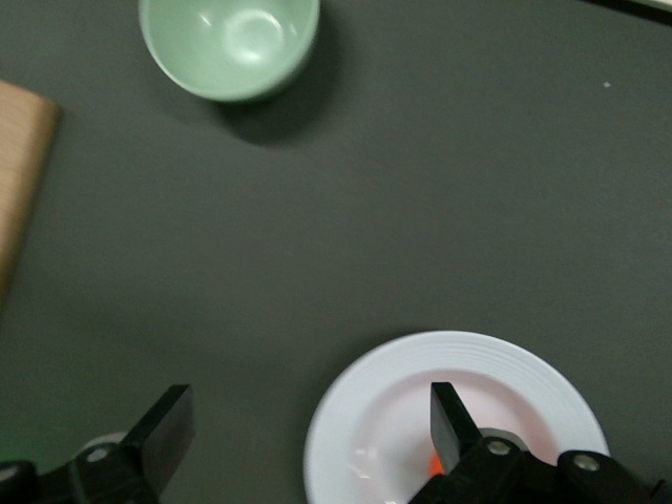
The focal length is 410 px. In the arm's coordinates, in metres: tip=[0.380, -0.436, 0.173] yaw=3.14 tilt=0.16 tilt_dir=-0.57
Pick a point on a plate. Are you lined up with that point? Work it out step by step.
Plate: pixel (399, 420)
Where the gripper would land: (357, 329)
Error right in the picture ≈ 0.034 m
Error up in the picture ≈ -0.075 m
Picture right, in the arm's axes = (cos(yaw), sin(yaw)) = (cos(3.14), sin(3.14)) = (-1.000, 0.002)
Picture up, in the arm's axes = (-sin(yaw), cos(yaw)) = (-0.002, -1.000)
Move = error right · picture right + error up · picture up = 0.034 · (-1.000, 0.002) + (-0.075) · (-0.002, -1.000) = (-0.034, 0.075) m
New position = tip + move = (0.380, -0.436) + (-0.034, 0.075) = (0.346, -0.361) m
Length of the move = √((-0.034)² + 0.075²) = 0.082 m
Lined up (within 0.02 m)? 0.082 ≥ 0.02, so no
